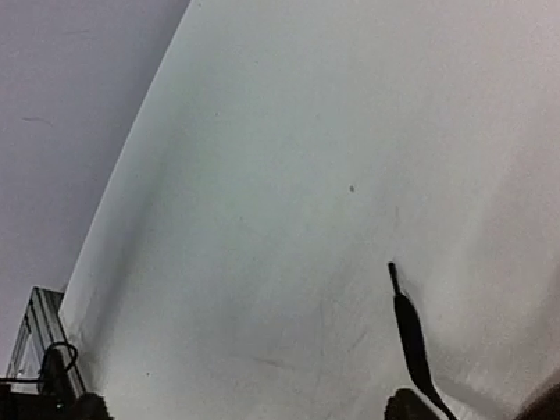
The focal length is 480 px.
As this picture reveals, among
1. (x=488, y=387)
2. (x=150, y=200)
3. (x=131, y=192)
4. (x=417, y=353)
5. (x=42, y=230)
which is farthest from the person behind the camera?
(x=42, y=230)

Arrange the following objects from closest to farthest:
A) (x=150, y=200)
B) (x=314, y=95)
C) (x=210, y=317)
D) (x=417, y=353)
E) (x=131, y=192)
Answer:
(x=417, y=353), (x=314, y=95), (x=210, y=317), (x=150, y=200), (x=131, y=192)

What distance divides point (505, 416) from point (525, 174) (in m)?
0.111

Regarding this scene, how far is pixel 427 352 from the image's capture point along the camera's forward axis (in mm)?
224

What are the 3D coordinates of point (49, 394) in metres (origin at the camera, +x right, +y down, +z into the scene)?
(-0.244, 0.203, 0.450)

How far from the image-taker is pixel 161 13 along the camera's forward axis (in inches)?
20.43

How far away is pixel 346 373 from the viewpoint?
254mm

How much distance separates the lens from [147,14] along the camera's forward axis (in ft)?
1.674

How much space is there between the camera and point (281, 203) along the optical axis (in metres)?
0.324

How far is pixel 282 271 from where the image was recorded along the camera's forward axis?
30.8 centimetres

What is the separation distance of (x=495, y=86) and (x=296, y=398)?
0.208 metres

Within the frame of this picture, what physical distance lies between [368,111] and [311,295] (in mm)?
117

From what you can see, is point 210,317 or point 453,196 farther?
point 210,317

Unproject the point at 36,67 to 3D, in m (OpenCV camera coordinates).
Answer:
(-0.268, -0.155, 0.464)

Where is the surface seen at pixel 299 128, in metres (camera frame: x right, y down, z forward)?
(0.014, -0.056, 0.329)

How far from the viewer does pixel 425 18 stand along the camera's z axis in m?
0.269

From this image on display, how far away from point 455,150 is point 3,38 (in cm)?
45.8

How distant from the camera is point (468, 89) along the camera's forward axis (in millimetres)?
239

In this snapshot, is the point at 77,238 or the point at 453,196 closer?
the point at 453,196

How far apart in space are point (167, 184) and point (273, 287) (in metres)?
0.184

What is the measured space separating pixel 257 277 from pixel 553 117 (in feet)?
0.690

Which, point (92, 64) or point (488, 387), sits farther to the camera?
point (92, 64)

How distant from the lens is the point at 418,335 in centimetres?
22.9
